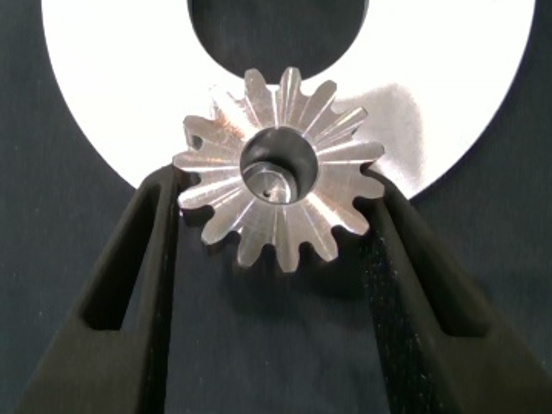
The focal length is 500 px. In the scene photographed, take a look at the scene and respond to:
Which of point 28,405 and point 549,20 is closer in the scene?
point 28,405

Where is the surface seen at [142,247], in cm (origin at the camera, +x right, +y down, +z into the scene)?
(-2.6, 0.8, 9.5)

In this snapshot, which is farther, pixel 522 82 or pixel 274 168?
pixel 522 82

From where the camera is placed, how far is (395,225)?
0.340 ft

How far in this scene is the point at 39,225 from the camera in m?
0.153

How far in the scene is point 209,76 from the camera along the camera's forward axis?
5.45 inches

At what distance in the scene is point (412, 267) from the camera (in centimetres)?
9.3

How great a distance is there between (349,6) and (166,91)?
0.190 ft

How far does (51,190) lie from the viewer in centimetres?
15.2

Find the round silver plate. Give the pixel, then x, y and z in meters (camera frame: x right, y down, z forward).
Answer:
[116,46], at (-0.045, -0.045, 0.137)

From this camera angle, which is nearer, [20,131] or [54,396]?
[54,396]

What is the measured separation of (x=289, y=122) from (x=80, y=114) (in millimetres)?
69

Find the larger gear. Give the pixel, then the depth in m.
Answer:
(277,168), 0.118 m

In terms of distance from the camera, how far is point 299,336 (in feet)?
0.523

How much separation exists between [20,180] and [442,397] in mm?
136

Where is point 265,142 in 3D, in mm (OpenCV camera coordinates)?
(-3, -14, 109)

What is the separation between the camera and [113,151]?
14.1 centimetres

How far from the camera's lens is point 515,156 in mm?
153
